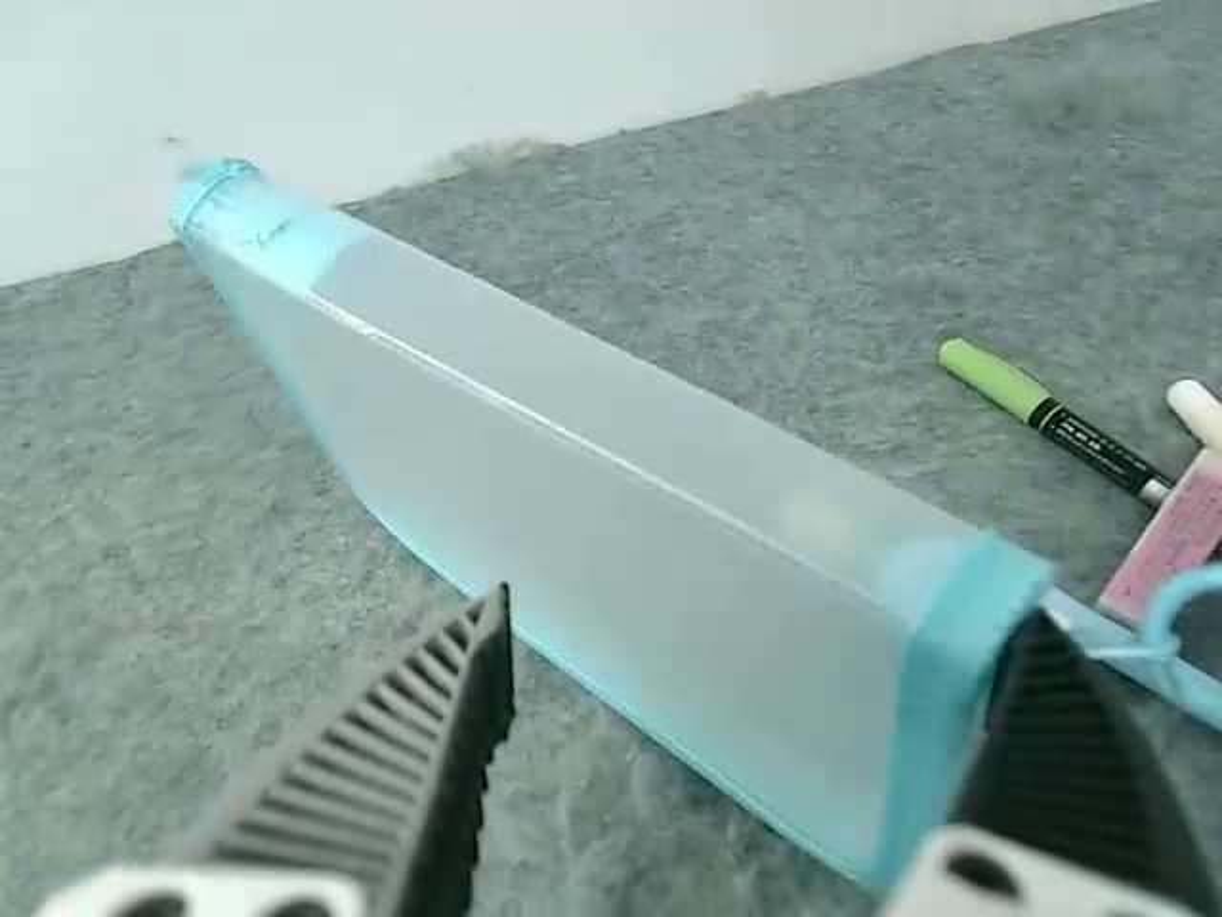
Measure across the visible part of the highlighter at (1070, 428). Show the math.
Real span ≈ 7.5 cm
Edges: (945, 344), (1167, 493)
Span in pixels = √((1167 - 945)² + (493 - 344)²) = 267 px
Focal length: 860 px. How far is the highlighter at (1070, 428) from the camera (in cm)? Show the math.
Distance = focal length · real span / span in pixels = 860 · 7.5 / 267 = 24.2 cm
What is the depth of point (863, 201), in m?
0.327
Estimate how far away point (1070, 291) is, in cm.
28.5
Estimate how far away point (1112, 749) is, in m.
0.088
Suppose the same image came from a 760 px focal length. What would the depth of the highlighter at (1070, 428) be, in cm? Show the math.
Distance = focal length · real span / span in pixels = 760 · 7.5 / 267 = 21.3 cm
